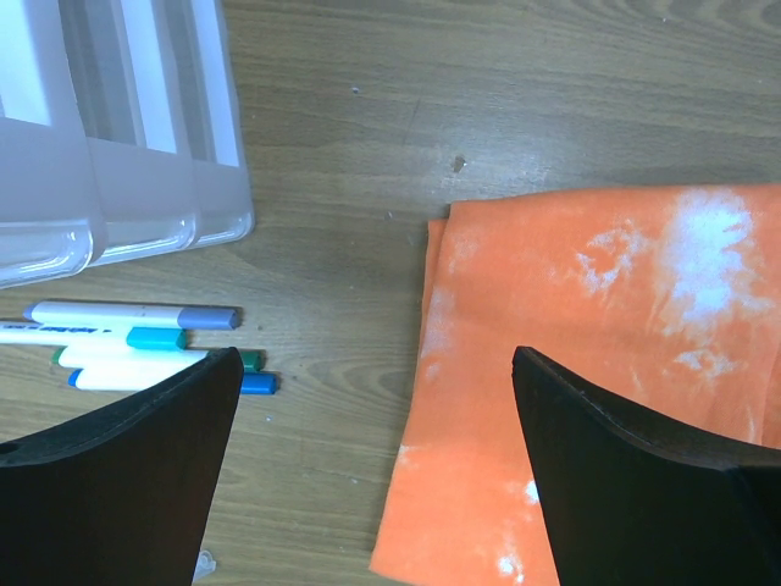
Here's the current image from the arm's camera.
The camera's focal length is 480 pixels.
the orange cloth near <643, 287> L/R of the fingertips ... Right
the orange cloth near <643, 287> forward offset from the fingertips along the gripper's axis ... 6.6 cm
